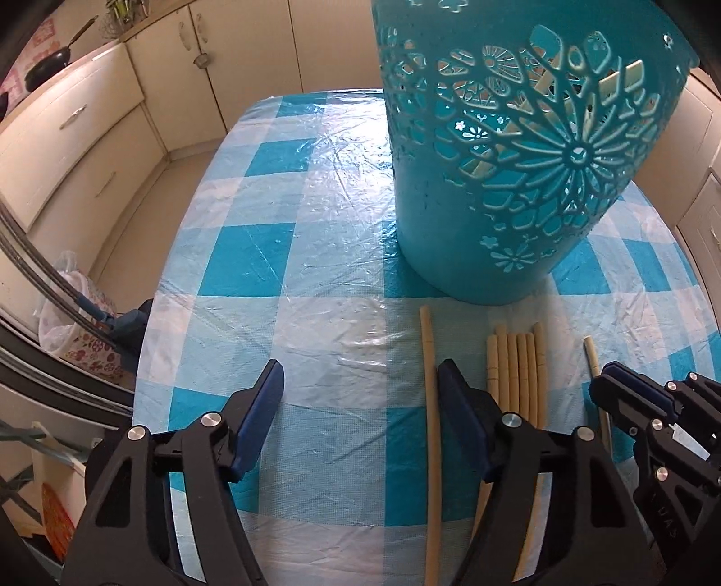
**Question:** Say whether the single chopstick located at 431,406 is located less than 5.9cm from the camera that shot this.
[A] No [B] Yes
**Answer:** A

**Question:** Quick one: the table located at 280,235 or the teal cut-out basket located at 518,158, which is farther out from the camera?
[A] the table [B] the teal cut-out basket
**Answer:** A

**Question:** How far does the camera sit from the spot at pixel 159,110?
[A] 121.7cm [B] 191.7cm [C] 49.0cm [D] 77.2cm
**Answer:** D

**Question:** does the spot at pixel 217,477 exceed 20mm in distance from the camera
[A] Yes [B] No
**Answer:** A

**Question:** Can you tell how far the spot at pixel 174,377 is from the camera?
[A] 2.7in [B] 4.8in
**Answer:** B

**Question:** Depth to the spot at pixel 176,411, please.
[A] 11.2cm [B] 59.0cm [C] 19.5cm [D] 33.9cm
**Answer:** A

